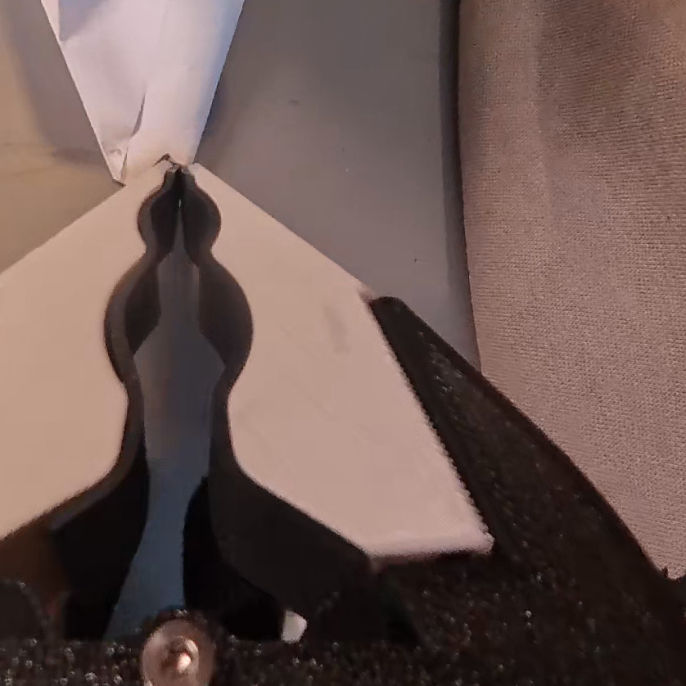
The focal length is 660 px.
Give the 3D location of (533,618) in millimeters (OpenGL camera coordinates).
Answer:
(15, -24, -69)

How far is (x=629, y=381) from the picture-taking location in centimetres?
17.7

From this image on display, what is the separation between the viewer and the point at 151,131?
5.57 inches

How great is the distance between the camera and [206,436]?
0.154m

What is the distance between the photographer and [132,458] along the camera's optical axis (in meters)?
0.072

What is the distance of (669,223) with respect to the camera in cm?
17.0

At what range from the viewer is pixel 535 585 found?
71 mm

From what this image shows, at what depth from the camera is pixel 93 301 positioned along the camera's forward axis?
0.296 feet

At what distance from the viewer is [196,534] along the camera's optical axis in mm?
153

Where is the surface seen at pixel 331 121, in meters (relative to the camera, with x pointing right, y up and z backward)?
(-0.005, 0.061, -0.177)

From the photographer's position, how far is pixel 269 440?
0.078 metres
